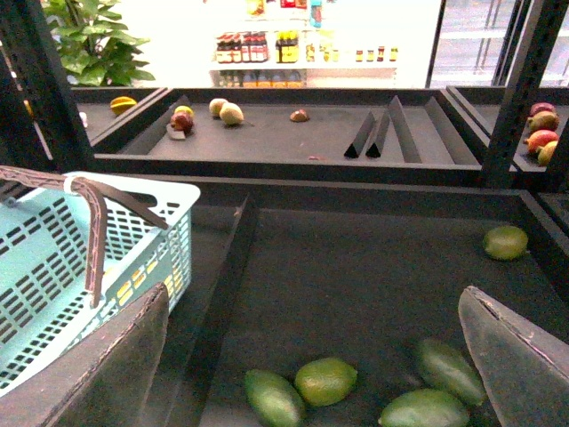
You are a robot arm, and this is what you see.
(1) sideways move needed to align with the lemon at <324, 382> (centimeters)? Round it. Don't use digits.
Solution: Right: four centimetres.
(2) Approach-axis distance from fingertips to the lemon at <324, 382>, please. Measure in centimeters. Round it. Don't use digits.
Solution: Twenty-one centimetres.
